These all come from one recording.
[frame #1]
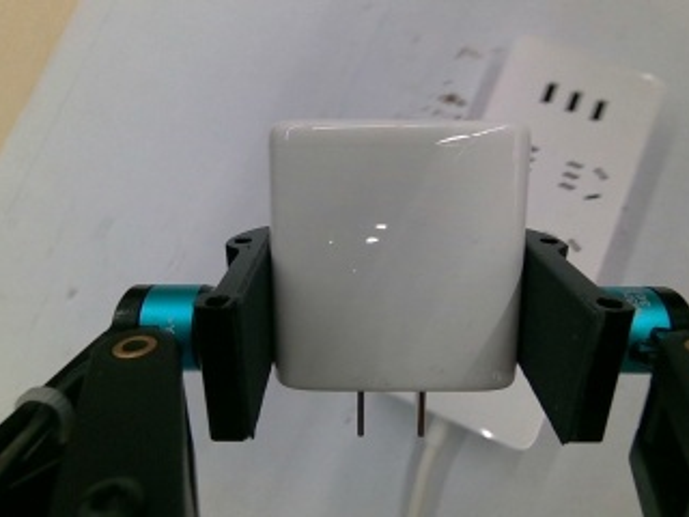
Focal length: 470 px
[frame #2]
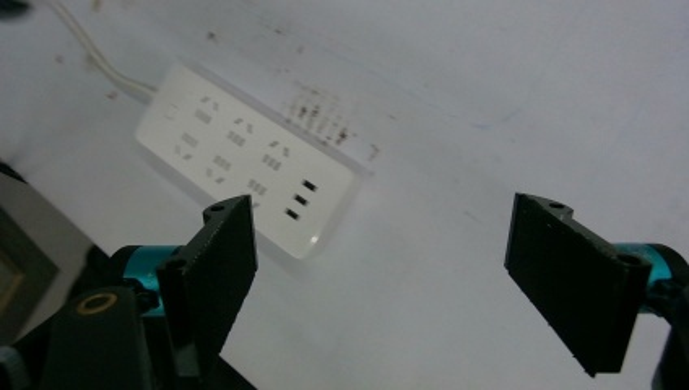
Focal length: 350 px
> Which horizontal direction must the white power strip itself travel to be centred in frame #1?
Left.
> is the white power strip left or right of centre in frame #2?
Left.
